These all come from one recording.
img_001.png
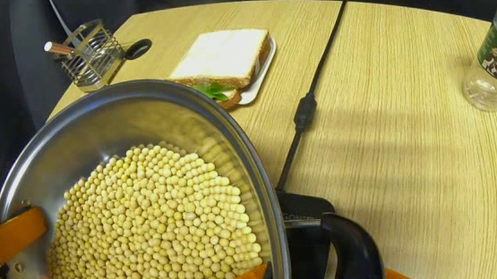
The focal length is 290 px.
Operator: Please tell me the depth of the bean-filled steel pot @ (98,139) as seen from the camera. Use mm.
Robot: 233 millimetres
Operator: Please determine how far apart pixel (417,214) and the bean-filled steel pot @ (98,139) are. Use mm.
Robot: 282 millimetres
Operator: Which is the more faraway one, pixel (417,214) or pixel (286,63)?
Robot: Pixel (286,63)
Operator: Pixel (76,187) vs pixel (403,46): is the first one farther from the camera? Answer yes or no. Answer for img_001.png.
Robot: No
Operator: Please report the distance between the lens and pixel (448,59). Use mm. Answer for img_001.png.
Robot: 270 millimetres
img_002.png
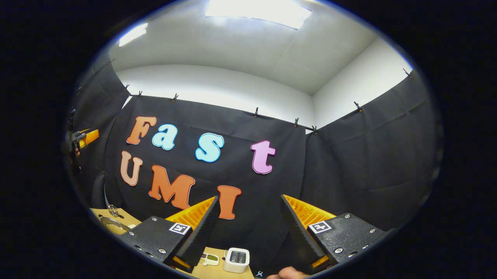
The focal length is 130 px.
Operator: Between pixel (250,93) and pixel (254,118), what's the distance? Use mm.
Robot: 1065 millimetres
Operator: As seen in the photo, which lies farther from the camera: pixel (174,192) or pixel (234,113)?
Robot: Pixel (234,113)
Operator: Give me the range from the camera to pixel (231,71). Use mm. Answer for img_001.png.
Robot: 284 millimetres
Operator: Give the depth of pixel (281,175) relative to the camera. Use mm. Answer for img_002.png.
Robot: 807 millimetres
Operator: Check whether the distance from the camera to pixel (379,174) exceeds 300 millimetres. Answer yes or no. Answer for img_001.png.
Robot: No
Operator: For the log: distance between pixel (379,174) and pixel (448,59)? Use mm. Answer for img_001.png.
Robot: 199 millimetres
